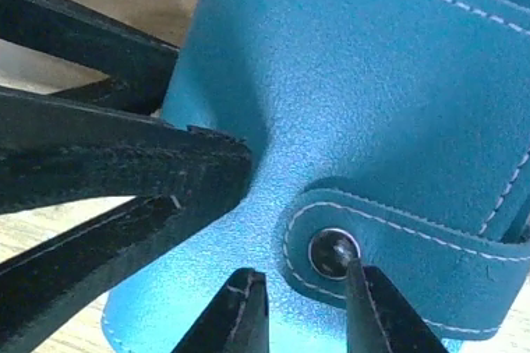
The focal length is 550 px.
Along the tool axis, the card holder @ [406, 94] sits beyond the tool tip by 1.5 cm.
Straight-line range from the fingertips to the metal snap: 1.0 cm.
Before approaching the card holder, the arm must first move 1.7 cm to the right and 3.2 cm up.
